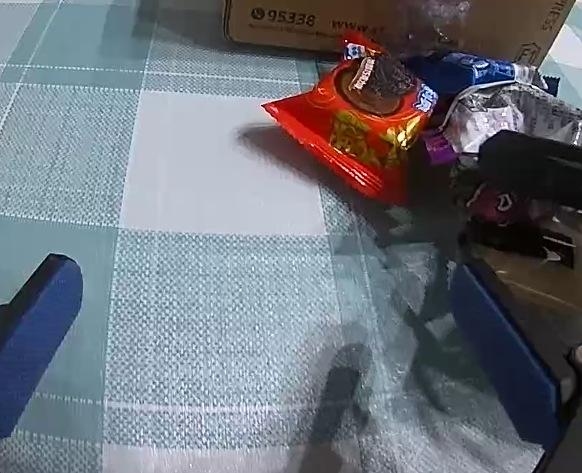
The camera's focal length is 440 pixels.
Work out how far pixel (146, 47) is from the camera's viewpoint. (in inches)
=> 8.4 inches.
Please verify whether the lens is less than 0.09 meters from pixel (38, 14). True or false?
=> False.
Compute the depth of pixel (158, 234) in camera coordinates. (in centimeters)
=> 16.3 centimeters.
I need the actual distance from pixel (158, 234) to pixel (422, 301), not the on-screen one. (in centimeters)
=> 10.6 centimeters.
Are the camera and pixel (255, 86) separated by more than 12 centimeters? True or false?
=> True.
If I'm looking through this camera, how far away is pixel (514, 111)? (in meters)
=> 0.166 meters.
